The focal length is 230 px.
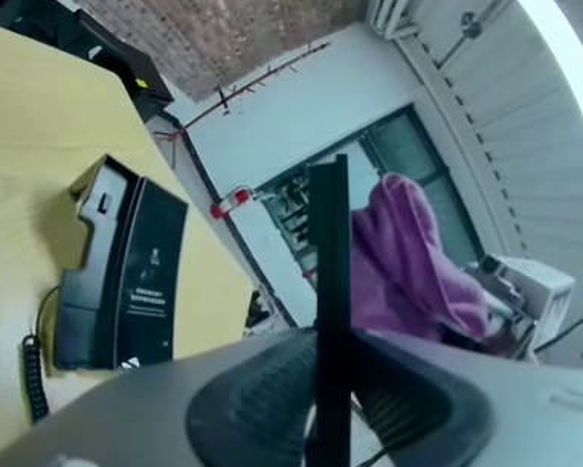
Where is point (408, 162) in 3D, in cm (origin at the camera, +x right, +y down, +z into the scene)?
(129.3, -79.9, 229.5)

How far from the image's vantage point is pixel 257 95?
7.142 ft

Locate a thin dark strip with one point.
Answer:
(330, 295)

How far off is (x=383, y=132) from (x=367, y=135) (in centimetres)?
20.0

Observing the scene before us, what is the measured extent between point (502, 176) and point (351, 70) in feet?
6.25

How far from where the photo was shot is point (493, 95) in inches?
50.55

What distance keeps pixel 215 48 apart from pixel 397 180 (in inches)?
86.31

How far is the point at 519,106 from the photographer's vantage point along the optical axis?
1096 millimetres

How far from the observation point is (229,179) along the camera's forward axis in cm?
236.3

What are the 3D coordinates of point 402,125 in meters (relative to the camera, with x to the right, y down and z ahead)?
(1.220, -1.220, 2.243)

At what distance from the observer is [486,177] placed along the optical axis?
1823 mm

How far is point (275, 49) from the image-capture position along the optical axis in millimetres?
1918

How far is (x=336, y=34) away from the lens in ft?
6.49

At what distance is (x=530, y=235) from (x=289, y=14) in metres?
3.15

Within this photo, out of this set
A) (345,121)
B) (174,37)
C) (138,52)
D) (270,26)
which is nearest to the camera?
(138,52)

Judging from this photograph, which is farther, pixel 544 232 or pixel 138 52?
pixel 544 232

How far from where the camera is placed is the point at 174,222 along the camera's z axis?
0.25 m
